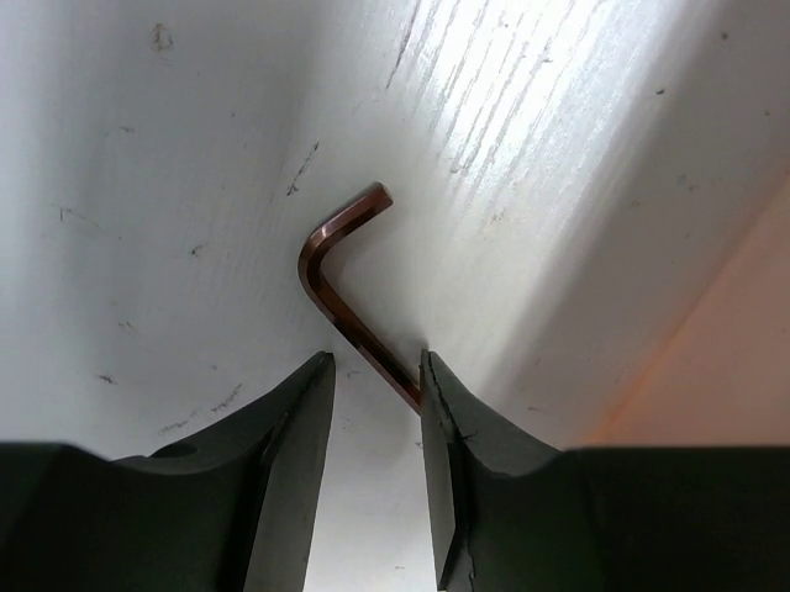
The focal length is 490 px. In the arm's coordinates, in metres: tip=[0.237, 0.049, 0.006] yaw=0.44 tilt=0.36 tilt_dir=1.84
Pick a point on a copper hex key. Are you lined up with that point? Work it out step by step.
Copper hex key: pixel (374, 200)
Where the gripper would land: (374, 357)
Error right in the image ≈ 0.001 m
Error up in the image ≈ 0.051 m
Image right, in the arm's axes = (cos(yaw), sin(yaw)) = (cos(0.44), sin(0.44)) = (0.905, 0.426)
Image up, in the arm's axes = (-sin(yaw), cos(yaw)) = (-0.426, 0.905)
Move = error right * image right + error up * image up = 0.001 * (0.905, 0.426) + 0.051 * (-0.426, 0.905) = (-0.021, 0.047) m
Goal = tip + move = (0.237, 0.049) + (-0.021, 0.047) = (0.216, 0.096) m
Length of the move = sqrt((-0.021)^2 + 0.047^2) = 0.051 m
Lined up (within 0.02 m)? 0.051 >= 0.02, so no
